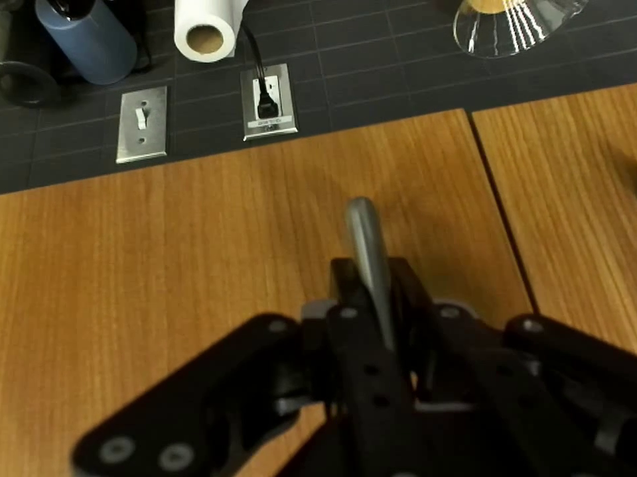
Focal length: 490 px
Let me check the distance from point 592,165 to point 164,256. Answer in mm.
about 175 mm
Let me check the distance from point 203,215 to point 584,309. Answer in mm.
about 149 mm
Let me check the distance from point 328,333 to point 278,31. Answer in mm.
about 645 mm
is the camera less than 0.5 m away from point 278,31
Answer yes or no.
no
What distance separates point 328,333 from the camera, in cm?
about 12 cm
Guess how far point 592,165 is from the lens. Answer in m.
about 0.20 m
